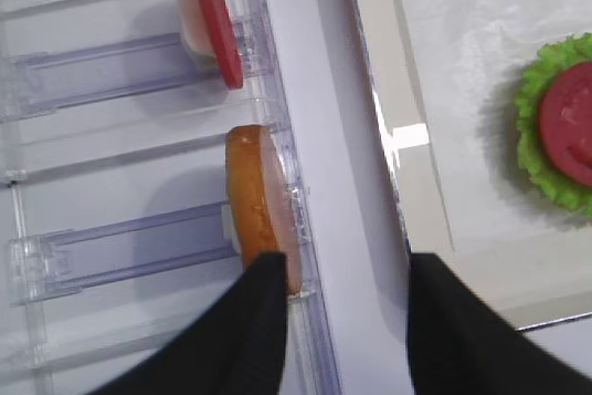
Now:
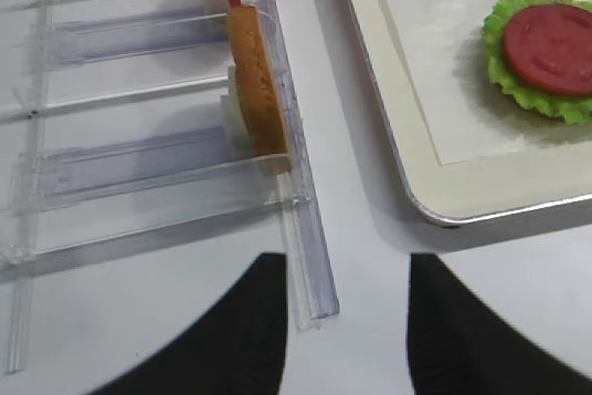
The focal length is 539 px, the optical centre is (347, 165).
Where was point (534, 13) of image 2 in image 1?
[579, 75]
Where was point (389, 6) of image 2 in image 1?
[409, 29]
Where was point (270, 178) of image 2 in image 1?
hidden
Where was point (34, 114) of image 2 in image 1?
[14, 184]
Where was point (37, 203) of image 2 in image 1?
[38, 291]
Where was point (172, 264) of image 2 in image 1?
hidden
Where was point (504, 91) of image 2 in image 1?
[531, 178]
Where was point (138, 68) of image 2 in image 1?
[120, 117]
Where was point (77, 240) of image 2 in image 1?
[87, 334]
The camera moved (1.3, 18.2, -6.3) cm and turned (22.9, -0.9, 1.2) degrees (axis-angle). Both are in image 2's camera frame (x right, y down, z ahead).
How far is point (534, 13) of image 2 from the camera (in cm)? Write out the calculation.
Match in image 1: (579, 75)
Lens distortion: small
Without the rotation = (579, 75) rotated by (-22.9, 0.9, -1.2) degrees = (592, 289)
Shift in y = 289 - 13 = 276 px
Pixels from centre = 289 - 165 = 124 px
Depth = (focal length * move down - pixels from centre * move ahead) / shift = (539 * 18.2 - 124 * (-6.3)) / 276 = (9809.8 - (-781.2)) / 276 = 10591 / 276 = 38.4 cm
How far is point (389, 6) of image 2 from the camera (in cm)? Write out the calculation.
Match in image 1: (409, 29)
Lens distortion: small
Without the rotation = (409, 29) rotated by (-22.9, 0.9, -1.2) degrees = (416, 246)
Shift in y = 246 - 6 = 240 px
Pixels from centre = 246 - 165 = 81 px
Depth = (focal length * move down - pixels from centre * move ahead) / shift = (539 * 18.2 - 81 * (-6.3)) / 240 = (9809.8 - (-510.3)) / 240 = 10320.1 / 240 = 43.0 cm
